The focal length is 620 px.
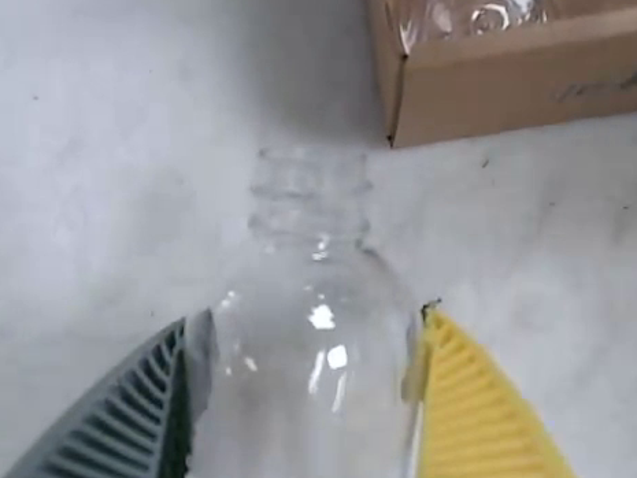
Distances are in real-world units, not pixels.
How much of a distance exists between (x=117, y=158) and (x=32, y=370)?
63mm

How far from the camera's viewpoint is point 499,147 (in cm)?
16.5

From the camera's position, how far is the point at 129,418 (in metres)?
0.096

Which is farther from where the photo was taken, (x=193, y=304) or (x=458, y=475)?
(x=193, y=304)

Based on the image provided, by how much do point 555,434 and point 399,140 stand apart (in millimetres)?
81

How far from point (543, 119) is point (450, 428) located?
9.3cm

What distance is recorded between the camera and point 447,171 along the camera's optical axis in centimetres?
16.5

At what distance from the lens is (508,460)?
0.302 ft

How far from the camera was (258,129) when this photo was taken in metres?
0.170

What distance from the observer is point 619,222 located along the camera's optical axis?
0.520 feet

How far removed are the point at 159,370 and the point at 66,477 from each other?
1.08 inches

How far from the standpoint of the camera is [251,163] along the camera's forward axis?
169mm

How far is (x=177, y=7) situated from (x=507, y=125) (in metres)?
0.100

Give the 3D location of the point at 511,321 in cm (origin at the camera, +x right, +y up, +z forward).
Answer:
(4.8, -2.0, 15.7)

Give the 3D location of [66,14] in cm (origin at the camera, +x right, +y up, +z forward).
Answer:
(-7.6, 6.8, 18.4)

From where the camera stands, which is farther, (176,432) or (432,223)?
(432,223)

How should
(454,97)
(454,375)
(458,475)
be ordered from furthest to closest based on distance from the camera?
(454,97), (454,375), (458,475)

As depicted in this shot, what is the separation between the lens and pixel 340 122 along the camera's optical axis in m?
0.168

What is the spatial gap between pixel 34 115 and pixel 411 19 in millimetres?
112

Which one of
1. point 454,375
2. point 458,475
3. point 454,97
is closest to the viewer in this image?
point 458,475

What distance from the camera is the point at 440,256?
6.32 inches

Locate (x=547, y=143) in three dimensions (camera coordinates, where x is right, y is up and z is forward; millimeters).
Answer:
(59, 25, 164)
